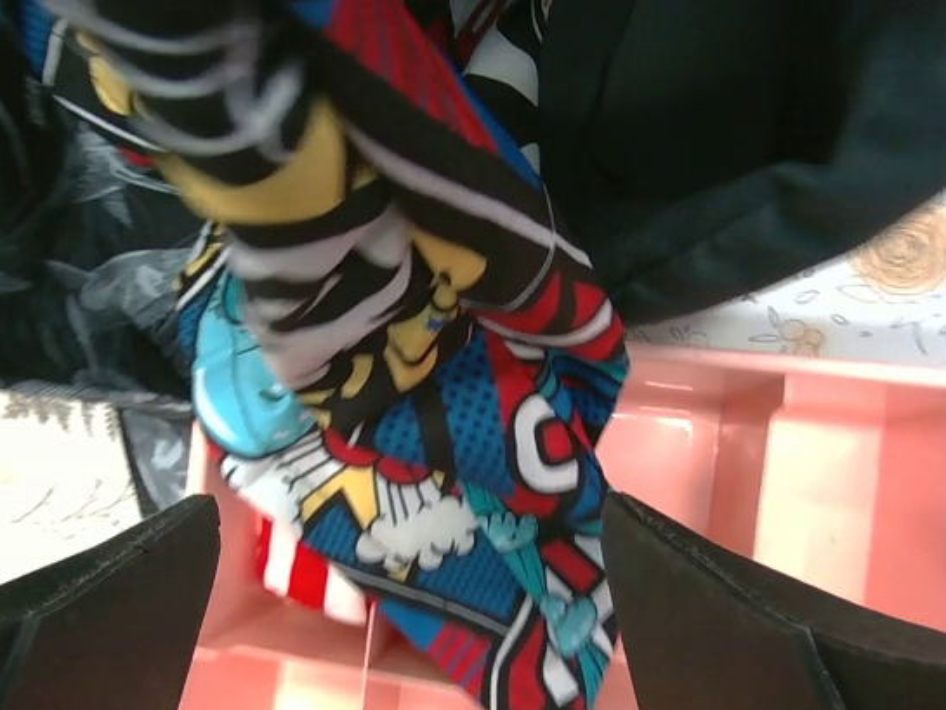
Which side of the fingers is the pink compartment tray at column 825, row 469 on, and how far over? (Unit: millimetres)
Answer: That's 150 millimetres to the right.
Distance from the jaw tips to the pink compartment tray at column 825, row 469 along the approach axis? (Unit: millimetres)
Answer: Roughly 65 millimetres ahead of the tips.
